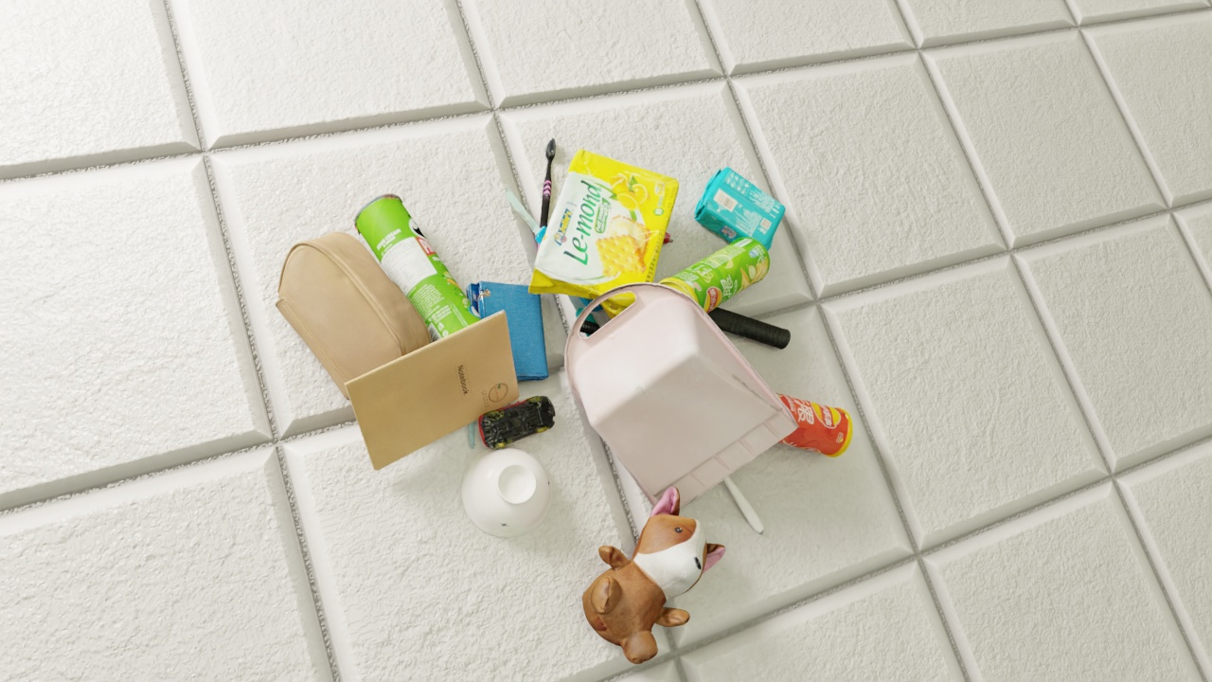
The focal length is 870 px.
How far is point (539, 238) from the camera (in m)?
1.21
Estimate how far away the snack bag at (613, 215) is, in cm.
119.1
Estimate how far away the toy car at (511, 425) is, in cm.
113.0
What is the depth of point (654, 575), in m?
1.02
